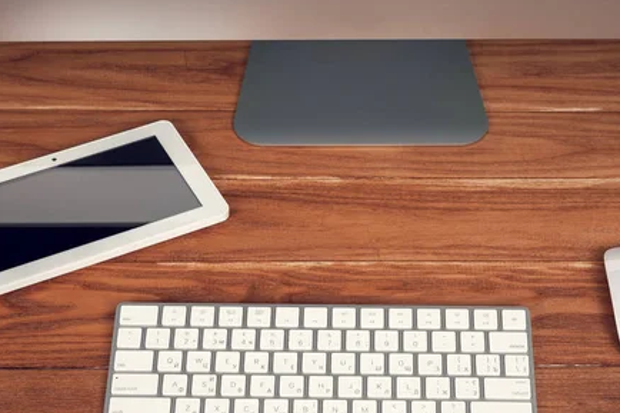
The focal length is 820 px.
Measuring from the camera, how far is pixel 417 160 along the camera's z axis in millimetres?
755

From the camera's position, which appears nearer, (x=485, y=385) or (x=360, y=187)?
(x=485, y=385)

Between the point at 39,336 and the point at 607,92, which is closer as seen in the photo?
the point at 39,336

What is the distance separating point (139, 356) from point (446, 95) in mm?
386

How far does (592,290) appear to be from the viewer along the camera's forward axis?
2.16 ft

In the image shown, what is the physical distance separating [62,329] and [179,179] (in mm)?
169

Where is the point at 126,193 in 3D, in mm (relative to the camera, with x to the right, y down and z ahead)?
(-159, -11, 717)

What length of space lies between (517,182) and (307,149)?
0.20 m

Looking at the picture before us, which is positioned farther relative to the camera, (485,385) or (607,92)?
(607,92)

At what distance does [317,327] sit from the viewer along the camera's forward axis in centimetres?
62

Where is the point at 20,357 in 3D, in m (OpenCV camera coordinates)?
(-0.22, 0.12, 0.62)

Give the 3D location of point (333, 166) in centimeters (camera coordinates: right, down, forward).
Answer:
(2, -4, 75)

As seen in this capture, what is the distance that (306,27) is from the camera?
2.29 ft

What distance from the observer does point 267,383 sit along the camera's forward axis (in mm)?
595

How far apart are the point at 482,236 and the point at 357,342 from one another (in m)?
0.16

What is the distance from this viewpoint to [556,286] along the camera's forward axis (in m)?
0.66

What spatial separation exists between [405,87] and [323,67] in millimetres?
84

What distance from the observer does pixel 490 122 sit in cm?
79

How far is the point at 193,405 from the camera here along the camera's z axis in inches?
23.1

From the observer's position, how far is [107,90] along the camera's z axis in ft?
2.70

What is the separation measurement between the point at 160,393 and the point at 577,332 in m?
0.32
